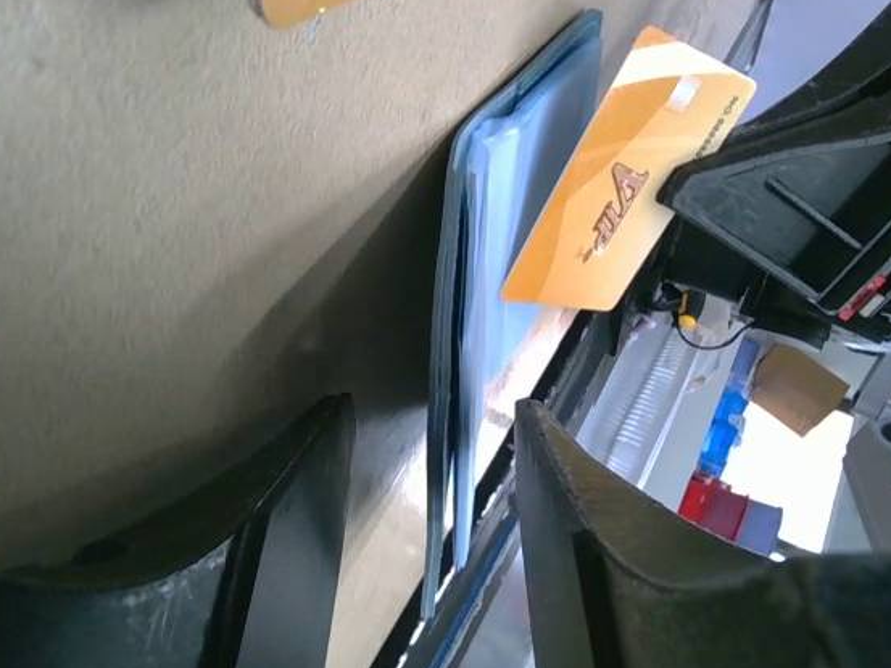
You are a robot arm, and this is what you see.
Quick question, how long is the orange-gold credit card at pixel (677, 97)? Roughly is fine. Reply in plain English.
8 cm end to end.
